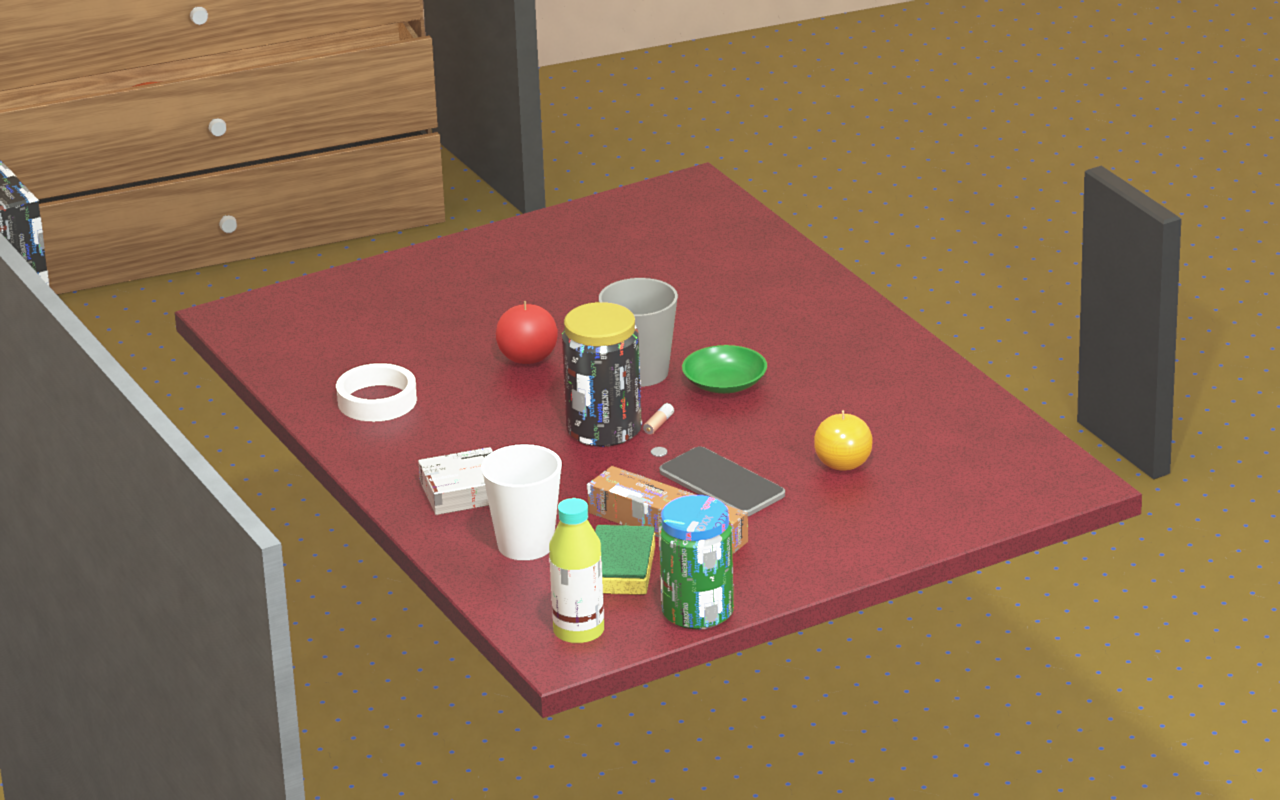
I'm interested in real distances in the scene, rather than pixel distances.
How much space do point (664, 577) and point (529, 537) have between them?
19.5 cm

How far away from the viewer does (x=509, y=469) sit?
13.749 feet

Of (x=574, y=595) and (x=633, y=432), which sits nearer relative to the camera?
(x=574, y=595)

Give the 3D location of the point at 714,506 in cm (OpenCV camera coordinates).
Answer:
(7.8, 11.1, 401.9)

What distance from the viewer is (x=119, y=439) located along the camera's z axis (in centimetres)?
400.4

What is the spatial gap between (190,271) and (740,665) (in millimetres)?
1449

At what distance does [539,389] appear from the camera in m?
4.493

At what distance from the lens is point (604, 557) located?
412.4cm

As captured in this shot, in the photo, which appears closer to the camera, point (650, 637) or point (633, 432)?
point (650, 637)

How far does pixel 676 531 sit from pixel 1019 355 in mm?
1967

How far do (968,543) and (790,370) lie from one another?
42.8 cm

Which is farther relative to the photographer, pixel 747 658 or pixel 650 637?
pixel 747 658

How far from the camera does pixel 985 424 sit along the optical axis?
14.408 feet

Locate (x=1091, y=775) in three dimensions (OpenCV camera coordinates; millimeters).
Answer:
(579, 482, 4927)

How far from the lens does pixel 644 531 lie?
416.7 cm

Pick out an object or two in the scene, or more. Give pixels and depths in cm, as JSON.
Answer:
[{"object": "bottle", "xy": [576, 575], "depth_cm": 399.0}, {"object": "battery", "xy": [658, 418], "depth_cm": 440.1}]

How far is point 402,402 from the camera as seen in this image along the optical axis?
4445 millimetres

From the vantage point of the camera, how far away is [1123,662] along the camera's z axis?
16.880ft
